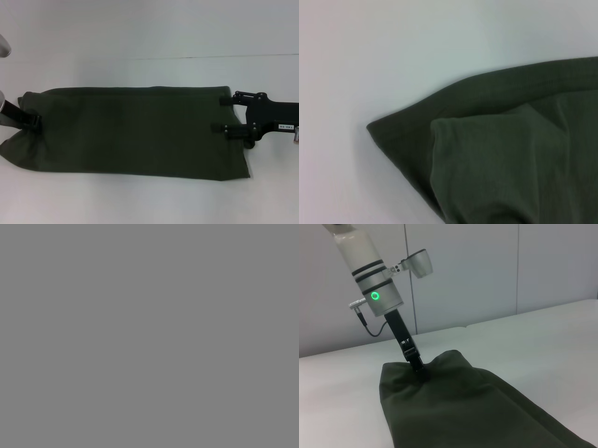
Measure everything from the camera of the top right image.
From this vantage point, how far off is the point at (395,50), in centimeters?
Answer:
25.5
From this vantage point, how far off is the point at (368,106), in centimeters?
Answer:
23.4
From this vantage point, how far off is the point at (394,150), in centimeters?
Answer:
22.3
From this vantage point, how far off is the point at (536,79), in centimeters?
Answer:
26.0
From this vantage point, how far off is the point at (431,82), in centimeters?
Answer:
24.8
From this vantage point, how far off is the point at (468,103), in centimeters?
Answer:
24.2
